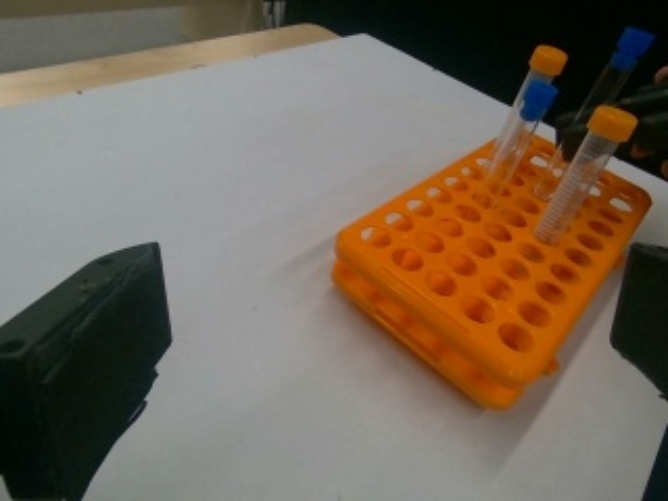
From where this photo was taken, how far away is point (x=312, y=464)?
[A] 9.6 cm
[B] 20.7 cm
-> B
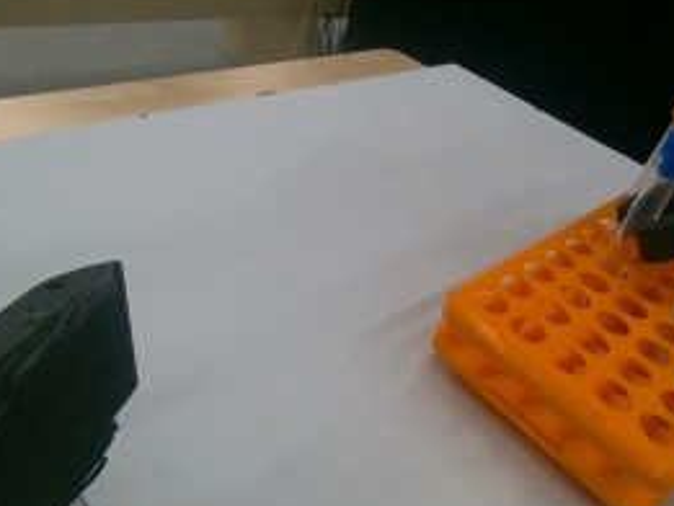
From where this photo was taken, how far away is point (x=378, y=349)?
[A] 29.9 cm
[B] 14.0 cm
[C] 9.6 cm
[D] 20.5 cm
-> A
